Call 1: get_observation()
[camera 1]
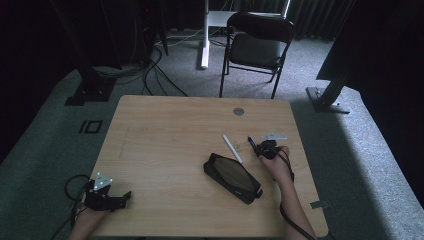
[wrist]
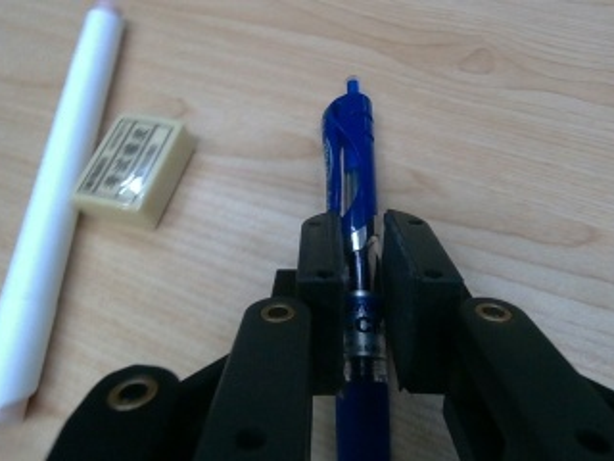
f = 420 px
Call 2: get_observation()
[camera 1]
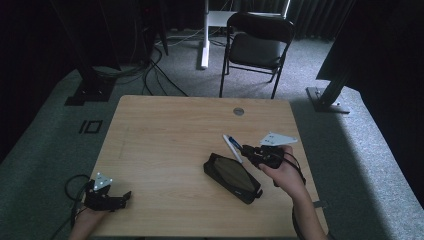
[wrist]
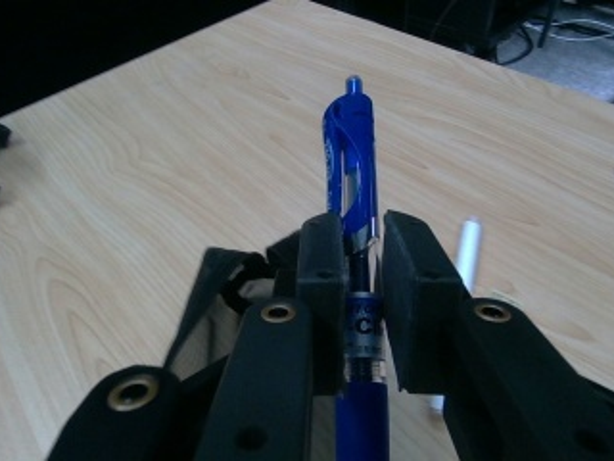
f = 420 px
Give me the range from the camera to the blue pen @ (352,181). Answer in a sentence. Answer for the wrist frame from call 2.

It's about 11 centimetres away.

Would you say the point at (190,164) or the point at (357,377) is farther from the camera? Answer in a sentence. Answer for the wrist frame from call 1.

The point at (190,164) is farther.

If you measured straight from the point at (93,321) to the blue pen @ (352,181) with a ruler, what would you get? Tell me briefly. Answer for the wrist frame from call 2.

approx 25 centimetres

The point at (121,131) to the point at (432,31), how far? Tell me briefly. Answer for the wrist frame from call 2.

Just about 142 centimetres.

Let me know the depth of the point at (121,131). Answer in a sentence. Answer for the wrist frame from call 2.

The camera is 44 centimetres from the point at (121,131).

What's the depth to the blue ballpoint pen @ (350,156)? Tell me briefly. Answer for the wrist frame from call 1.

Close to 11 centimetres.

